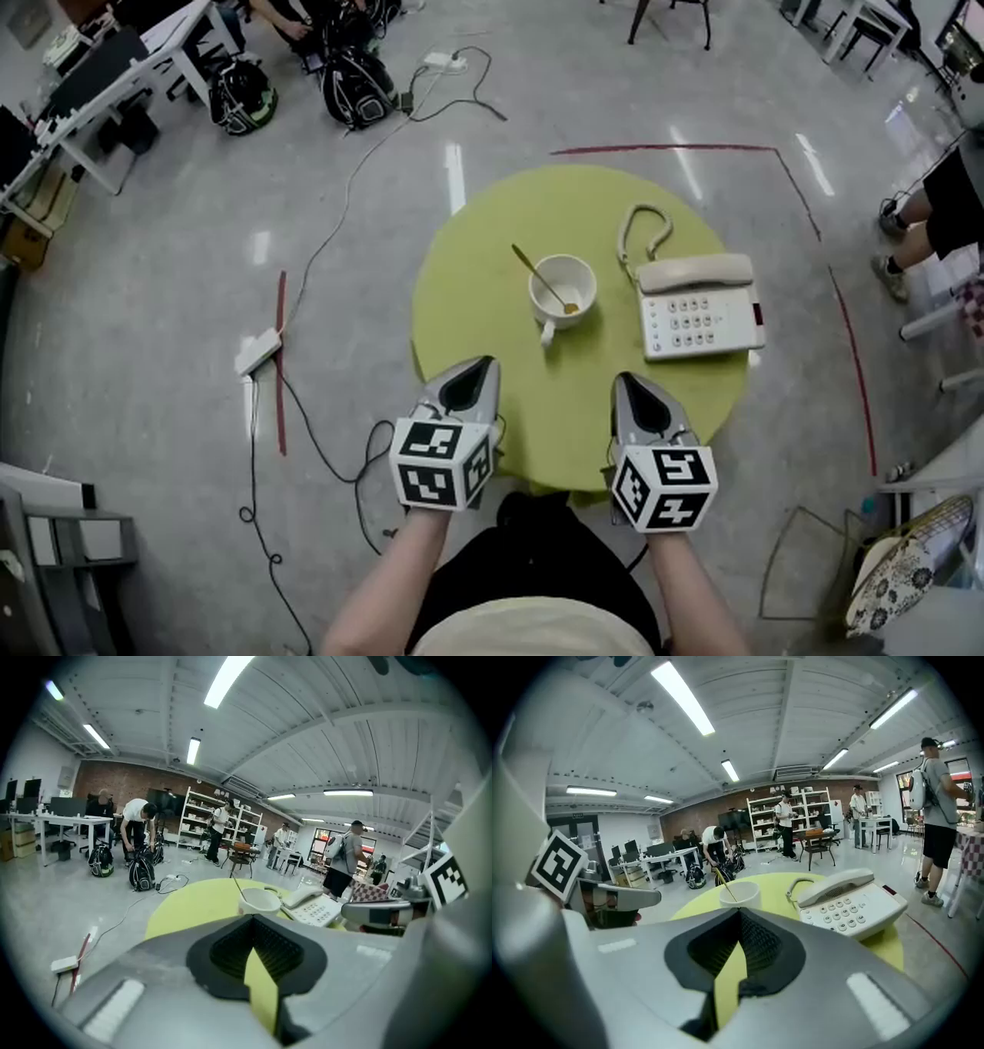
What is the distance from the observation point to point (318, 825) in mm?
4613

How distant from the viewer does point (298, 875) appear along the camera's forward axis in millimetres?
3754

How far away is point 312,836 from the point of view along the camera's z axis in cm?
469.7

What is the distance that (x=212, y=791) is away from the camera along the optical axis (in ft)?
12.50

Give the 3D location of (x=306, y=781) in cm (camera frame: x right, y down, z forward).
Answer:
(157.0, -197.8, 263.6)

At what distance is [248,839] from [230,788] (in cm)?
206.0

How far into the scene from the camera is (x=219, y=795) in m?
3.59

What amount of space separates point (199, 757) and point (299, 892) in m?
4.01

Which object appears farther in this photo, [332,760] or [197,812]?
[197,812]

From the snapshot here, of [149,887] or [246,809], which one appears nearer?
[149,887]

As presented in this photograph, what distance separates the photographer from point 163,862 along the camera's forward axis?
2008 mm

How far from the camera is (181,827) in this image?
322.0 centimetres

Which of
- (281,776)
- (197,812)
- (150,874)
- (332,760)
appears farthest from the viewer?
(197,812)

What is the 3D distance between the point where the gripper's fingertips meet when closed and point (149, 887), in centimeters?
159.7

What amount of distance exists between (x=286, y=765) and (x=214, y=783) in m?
2.63

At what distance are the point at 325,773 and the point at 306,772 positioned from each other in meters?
0.45

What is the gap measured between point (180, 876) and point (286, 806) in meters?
4.92

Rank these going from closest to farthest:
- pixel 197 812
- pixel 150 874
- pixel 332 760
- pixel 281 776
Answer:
pixel 150 874 < pixel 332 760 < pixel 281 776 < pixel 197 812

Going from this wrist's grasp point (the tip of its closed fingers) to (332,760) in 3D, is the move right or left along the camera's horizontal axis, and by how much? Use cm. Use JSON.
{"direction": "right", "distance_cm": 160.7}

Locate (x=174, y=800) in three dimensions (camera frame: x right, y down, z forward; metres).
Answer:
(-2.349, -1.736, 3.171)

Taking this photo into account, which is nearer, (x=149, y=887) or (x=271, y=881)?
(x=149, y=887)

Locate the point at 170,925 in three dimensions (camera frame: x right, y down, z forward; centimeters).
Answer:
(-18.1, 16.7, 21.6)

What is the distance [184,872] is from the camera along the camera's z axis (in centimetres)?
194.8

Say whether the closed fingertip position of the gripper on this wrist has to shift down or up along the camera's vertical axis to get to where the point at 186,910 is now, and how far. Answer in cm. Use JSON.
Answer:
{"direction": "down", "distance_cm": 10.3}

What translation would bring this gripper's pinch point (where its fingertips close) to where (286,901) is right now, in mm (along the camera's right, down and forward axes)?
(117, 100, 245)

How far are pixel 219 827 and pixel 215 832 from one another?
0.15m

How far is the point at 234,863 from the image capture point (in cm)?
232.8
